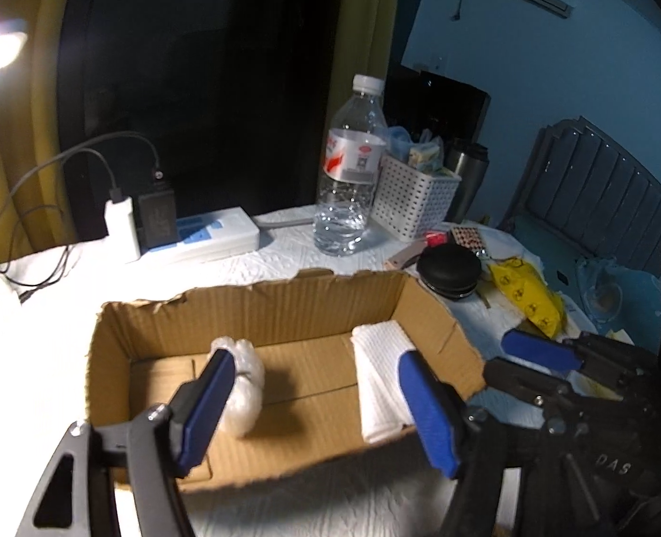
more remote of point (297, 135) and point (231, 214):
point (297, 135)
point (271, 187) depth estimate (inches):
37.7
lens-to-point (186, 76) distance (inches):
21.3
nearest to cam (point (520, 183)|point (197, 461)):
point (197, 461)
point (498, 158) depth from viewpoint (inches):
65.9
point-to-point distance point (271, 187)–point (231, 214) (inches):
24.9
